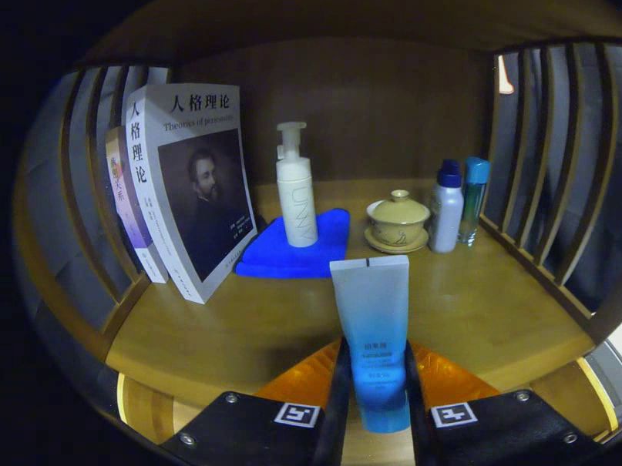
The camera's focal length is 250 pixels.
- estimated depth of the point at (344, 107): 34.8 centimetres
- depth difference (the point at (333, 196) farther than the point at (348, 68)): 11.8 centimetres
- which farther the point at (506, 148) or the point at (464, 296): the point at (506, 148)
